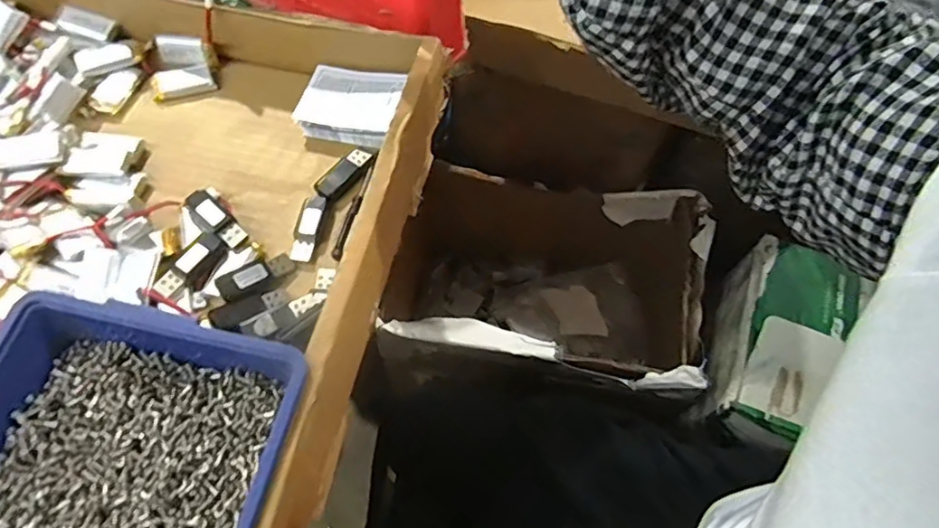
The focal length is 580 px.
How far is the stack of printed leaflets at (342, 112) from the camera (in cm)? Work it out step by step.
Opposite edges: (300, 98), (394, 114)
Real size ~ 6.6 cm
Apparent size = sqrt((394 - 300)**2 + (114 - 98)**2) = 95 px
Depth = focal length * real size / apparent size = 580 * 6.6 / 95 = 40.3 cm
